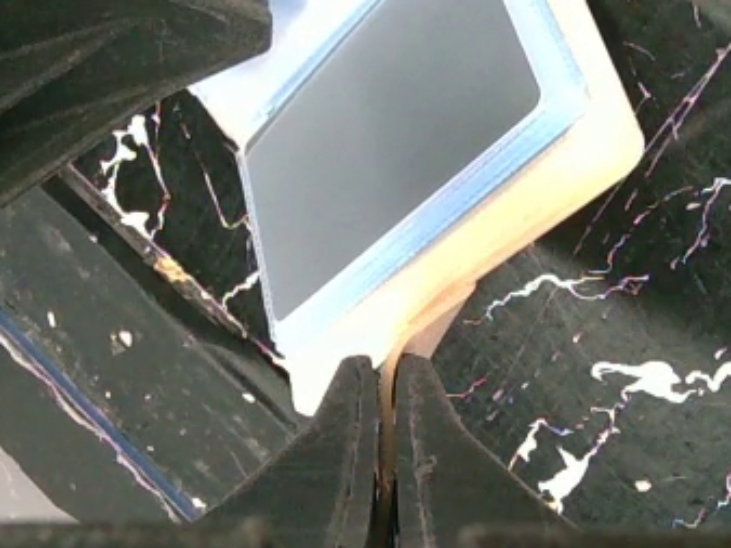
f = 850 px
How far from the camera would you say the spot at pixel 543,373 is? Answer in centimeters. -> 22 cm
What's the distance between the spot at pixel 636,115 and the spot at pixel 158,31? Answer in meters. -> 0.10 m
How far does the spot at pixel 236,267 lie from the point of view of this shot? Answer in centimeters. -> 26 cm
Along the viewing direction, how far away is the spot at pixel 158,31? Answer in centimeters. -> 17 cm
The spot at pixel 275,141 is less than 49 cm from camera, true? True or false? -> true
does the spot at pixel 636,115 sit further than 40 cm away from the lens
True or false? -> false
